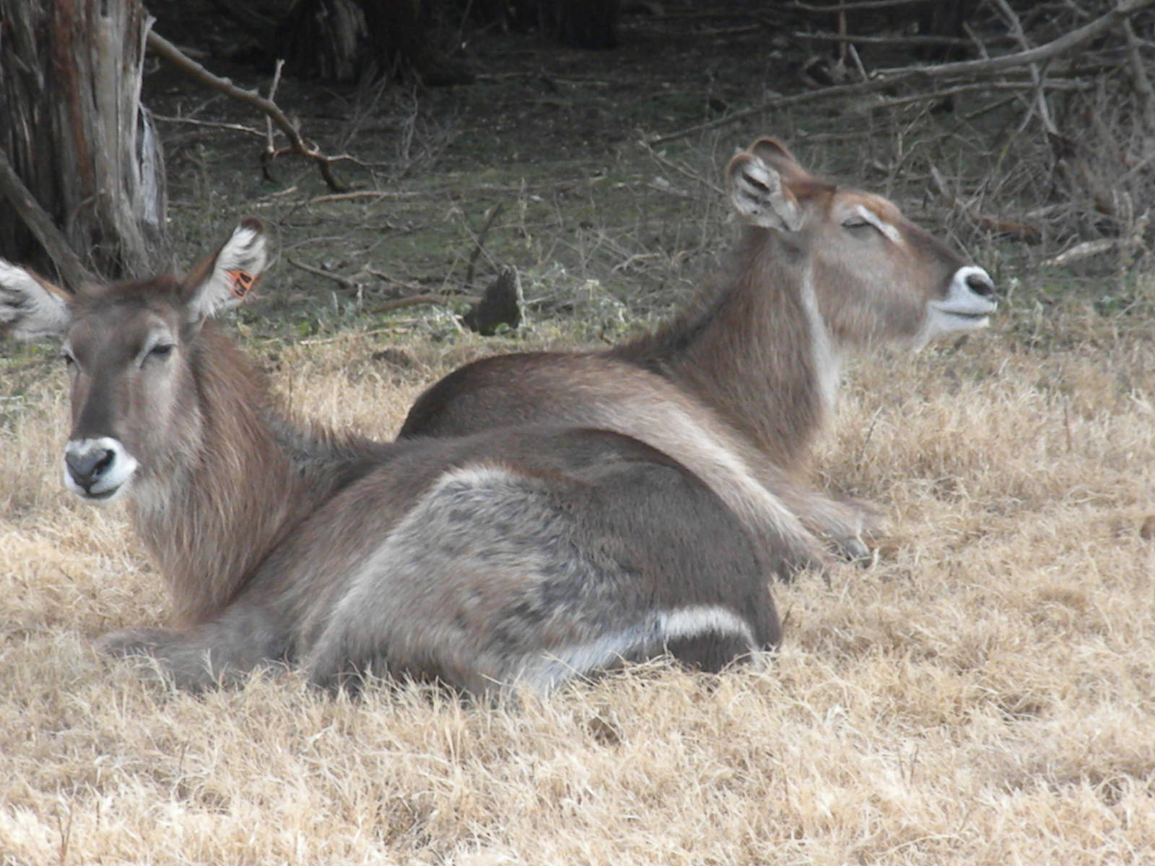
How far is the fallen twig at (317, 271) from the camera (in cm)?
1950.0
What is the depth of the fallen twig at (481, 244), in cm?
1940.0
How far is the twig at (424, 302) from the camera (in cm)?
1890.0
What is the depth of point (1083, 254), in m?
19.86
